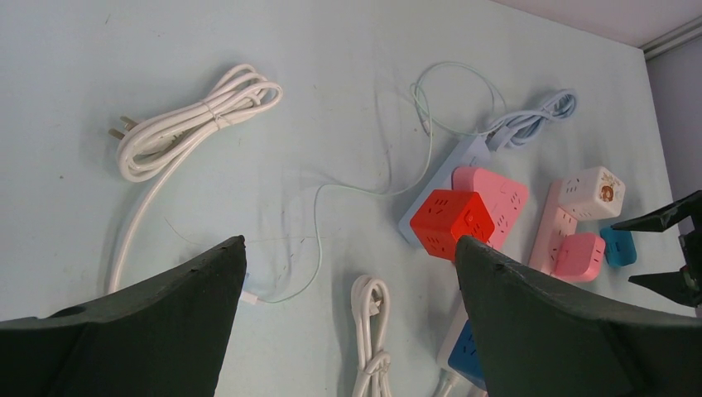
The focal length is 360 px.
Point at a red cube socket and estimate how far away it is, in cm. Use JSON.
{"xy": [452, 217], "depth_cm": 36.7}
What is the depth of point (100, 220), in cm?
32.5
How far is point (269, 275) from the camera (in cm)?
37.4
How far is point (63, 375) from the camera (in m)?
0.058
